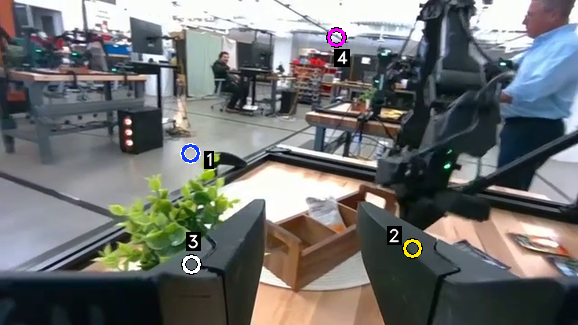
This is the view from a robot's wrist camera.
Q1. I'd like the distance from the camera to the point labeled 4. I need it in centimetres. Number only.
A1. 509.2

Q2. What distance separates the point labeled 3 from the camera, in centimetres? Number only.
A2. 6.1

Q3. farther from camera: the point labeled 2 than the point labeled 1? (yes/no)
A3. No

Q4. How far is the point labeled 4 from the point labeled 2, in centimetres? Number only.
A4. 555.4

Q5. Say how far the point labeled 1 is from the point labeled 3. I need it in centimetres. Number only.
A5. 386.8

